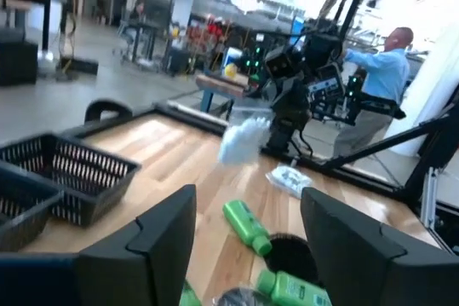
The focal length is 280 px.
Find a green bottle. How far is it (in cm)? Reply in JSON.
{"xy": [251, 232], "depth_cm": 37.8}
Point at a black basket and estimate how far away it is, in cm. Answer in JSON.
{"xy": [88, 173], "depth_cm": 40.5}
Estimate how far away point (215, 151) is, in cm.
67.0
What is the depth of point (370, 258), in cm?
6.3
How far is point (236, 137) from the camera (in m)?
0.39
